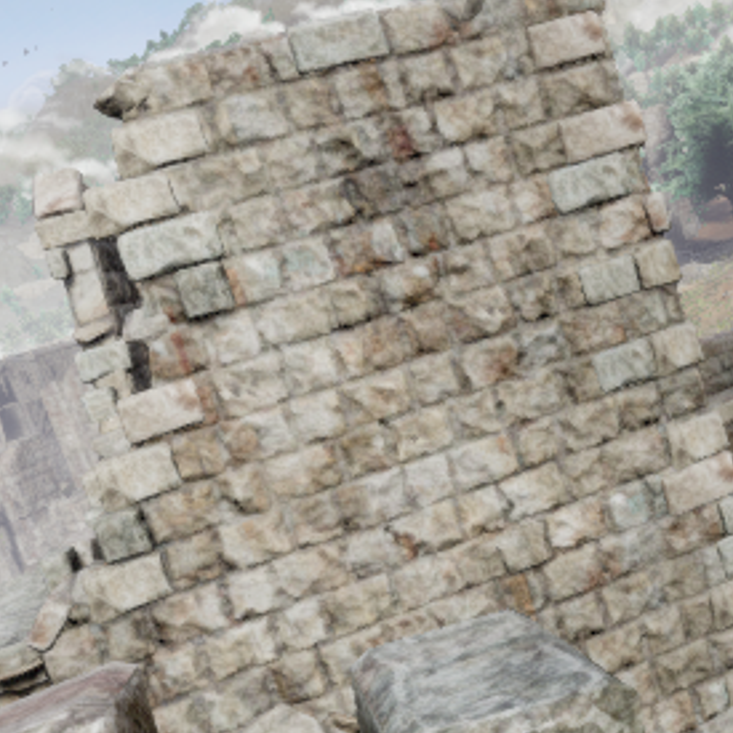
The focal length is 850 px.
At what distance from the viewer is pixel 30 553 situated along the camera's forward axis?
50.6 metres

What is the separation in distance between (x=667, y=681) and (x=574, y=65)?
18.8ft

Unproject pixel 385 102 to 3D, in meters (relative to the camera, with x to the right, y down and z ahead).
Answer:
(0.18, -2.24, 7.15)

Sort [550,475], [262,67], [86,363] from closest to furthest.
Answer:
[262,67], [550,475], [86,363]

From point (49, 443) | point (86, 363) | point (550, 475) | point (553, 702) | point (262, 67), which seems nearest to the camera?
point (553, 702)

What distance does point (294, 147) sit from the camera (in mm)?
7172

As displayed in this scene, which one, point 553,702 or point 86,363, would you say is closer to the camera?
point 553,702

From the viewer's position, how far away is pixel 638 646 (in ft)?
25.5

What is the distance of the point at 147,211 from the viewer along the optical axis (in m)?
7.15

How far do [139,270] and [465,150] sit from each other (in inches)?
110

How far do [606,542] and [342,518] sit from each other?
2377 mm

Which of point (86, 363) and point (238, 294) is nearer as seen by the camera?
point (238, 294)

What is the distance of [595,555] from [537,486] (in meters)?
0.87

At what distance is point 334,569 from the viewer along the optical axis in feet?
24.9

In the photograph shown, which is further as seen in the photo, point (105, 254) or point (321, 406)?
point (105, 254)

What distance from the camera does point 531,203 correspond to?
728cm

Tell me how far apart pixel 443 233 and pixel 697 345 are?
2.54 meters

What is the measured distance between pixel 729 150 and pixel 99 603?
47546mm

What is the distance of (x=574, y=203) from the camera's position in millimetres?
7215

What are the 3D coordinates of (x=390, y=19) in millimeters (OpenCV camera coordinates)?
(222, -2929, 7072)

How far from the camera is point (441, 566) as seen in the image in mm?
7612

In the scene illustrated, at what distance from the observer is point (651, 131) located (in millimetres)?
60147

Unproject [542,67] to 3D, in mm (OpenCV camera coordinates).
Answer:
(1534, -2614, 7107)
